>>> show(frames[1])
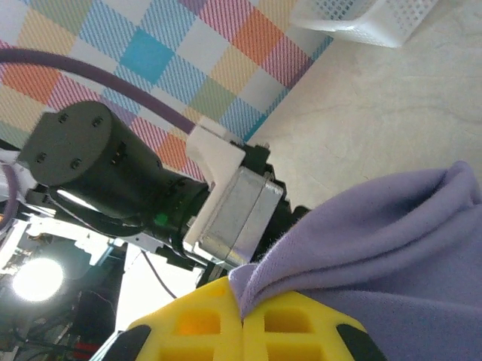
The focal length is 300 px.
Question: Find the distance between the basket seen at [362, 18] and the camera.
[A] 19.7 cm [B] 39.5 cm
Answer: B

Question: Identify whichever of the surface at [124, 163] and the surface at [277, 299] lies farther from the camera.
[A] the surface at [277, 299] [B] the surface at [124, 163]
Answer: B

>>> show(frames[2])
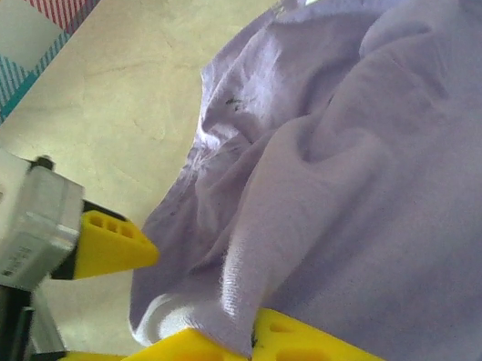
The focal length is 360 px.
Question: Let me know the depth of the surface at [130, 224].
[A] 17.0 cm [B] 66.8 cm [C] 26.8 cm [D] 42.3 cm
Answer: C

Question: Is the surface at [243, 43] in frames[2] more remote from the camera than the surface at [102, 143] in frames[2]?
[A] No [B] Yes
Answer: A

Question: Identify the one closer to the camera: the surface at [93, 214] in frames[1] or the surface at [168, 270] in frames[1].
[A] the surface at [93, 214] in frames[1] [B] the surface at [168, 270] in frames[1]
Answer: A

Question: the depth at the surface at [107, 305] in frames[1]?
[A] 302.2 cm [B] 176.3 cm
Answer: A

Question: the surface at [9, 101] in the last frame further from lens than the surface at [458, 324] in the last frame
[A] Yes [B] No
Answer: A

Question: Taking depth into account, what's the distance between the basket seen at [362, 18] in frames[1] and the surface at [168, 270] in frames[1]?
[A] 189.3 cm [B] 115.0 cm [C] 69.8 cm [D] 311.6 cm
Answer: C

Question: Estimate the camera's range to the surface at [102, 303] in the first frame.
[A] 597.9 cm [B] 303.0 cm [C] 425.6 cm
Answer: B

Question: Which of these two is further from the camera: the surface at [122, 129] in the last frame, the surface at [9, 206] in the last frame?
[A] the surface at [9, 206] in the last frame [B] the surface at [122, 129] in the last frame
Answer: B

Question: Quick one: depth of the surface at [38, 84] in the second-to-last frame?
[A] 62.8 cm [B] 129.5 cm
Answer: A

